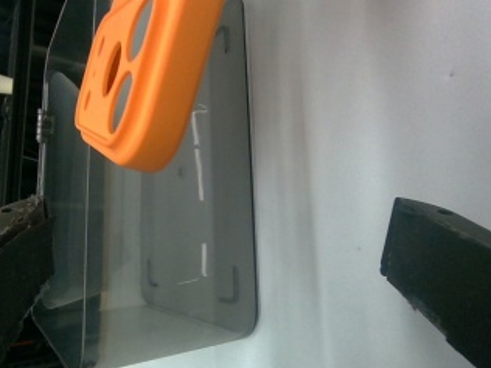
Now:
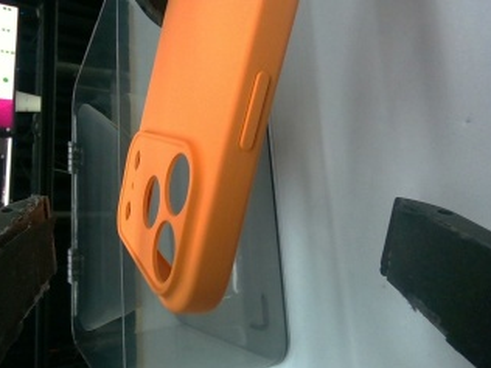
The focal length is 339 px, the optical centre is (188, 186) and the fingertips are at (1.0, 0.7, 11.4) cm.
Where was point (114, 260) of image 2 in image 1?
[80, 241]
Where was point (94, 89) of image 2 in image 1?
[68, 62]
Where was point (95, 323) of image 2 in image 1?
[57, 301]
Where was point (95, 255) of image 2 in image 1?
[62, 238]
